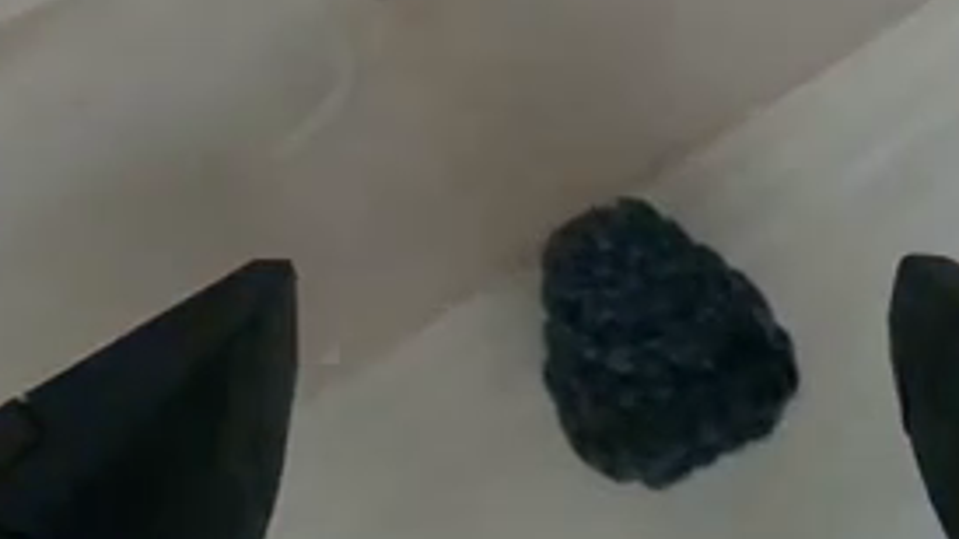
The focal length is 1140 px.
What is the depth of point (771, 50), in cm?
11.8
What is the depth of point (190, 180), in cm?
11.4
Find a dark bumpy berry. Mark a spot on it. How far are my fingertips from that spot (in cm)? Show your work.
Where the fingertips would meet: pixel (566, 308), depth ≈ 11.0 cm
Dark bumpy berry: pixel (663, 348), depth ≈ 10.8 cm
Ahead = object depth − fingertip depth = 10.8 − 11.0 = -0.2 cm
Right of the fingertips ≈ 0.9 cm
Down from the fingertips ≈ 0.4 cm
Distance = √(ahead² + right² + down²) = √((-0.2)² + 0.9² + 0.4²) = 1.0 cm
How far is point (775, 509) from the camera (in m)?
0.12
